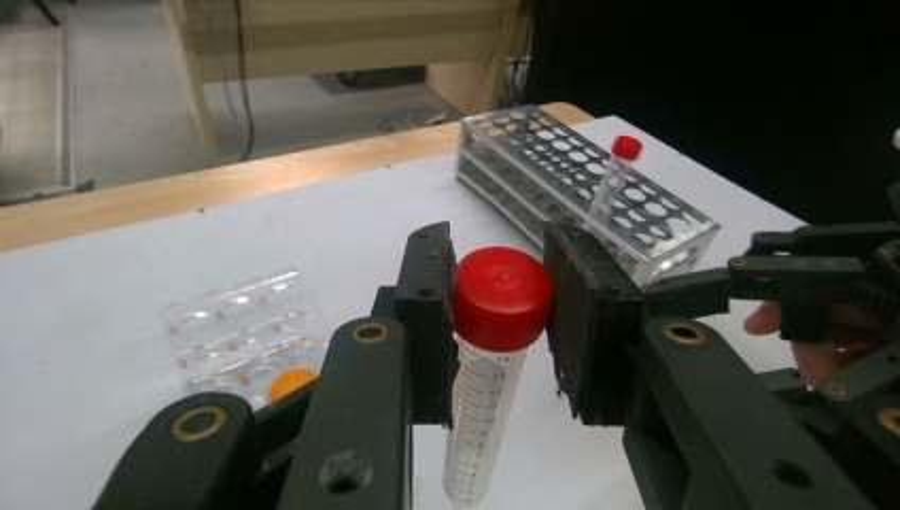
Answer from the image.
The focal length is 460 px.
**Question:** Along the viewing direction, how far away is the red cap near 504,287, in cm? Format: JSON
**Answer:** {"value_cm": 9.3}

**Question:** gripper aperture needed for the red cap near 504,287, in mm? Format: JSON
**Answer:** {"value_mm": 19}

